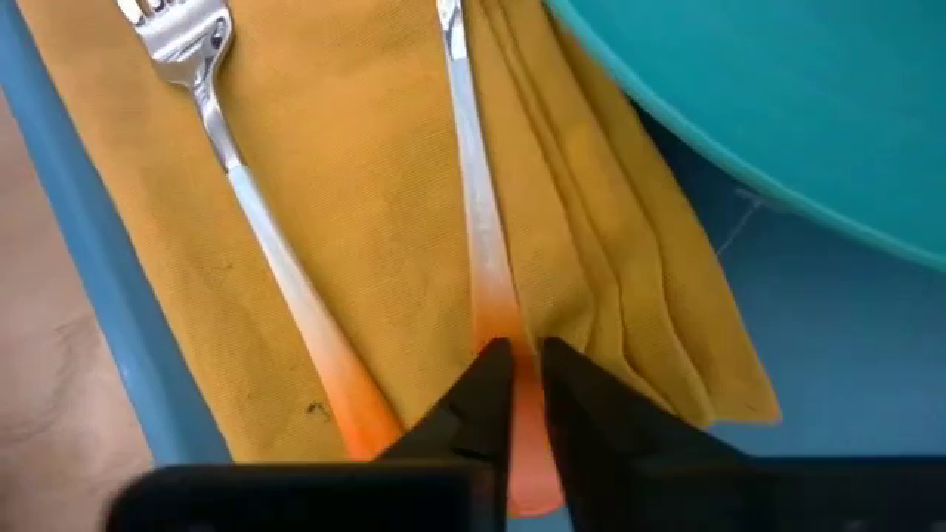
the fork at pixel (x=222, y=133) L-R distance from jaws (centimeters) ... left: 7.7
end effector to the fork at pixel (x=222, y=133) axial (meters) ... 0.033
